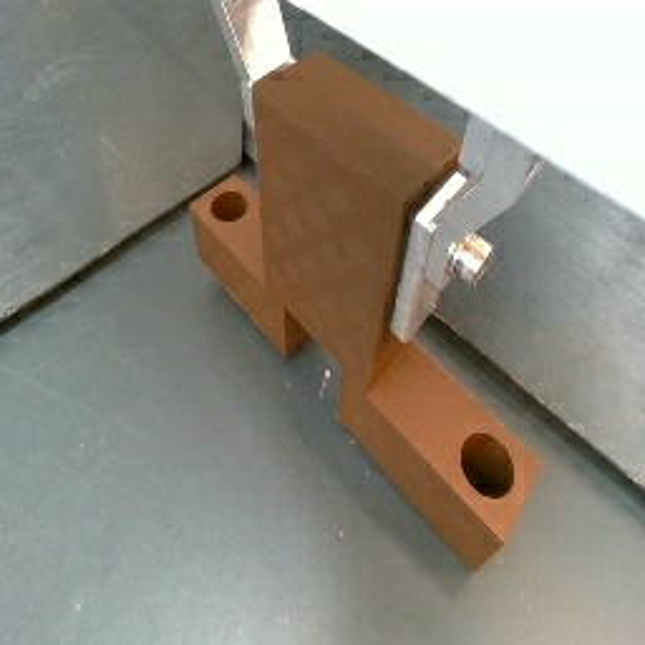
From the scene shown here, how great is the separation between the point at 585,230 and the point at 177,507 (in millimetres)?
201

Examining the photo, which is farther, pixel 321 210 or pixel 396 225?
pixel 321 210

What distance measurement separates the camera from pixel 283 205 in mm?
153

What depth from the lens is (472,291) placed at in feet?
0.65

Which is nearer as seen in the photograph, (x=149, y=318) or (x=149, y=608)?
(x=149, y=608)

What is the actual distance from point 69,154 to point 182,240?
7.2 centimetres

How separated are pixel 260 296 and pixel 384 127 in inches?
3.89

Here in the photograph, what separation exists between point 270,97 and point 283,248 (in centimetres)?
4.7

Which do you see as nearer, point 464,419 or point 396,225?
point 396,225

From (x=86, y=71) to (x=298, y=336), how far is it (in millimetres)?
175

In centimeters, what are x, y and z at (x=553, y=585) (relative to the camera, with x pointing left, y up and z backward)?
(-9.1, -7.5, -15.0)

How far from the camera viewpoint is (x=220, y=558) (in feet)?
0.51

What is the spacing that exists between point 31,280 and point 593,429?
28.7cm

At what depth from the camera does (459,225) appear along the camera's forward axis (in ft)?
0.36

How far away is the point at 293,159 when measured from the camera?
0.14 m

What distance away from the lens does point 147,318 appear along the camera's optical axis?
220 millimetres

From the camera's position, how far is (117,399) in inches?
7.60

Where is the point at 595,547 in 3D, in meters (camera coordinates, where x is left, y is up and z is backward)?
(-0.113, -0.067, -0.157)

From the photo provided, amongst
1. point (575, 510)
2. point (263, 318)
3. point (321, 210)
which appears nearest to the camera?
point (321, 210)

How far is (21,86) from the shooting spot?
215mm

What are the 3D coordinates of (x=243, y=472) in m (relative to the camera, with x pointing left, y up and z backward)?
(0.032, -0.049, -0.174)

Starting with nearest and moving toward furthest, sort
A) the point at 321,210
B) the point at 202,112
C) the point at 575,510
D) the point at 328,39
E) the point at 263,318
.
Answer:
the point at 321,210 < the point at 575,510 < the point at 263,318 < the point at 328,39 < the point at 202,112

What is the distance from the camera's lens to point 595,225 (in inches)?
6.83
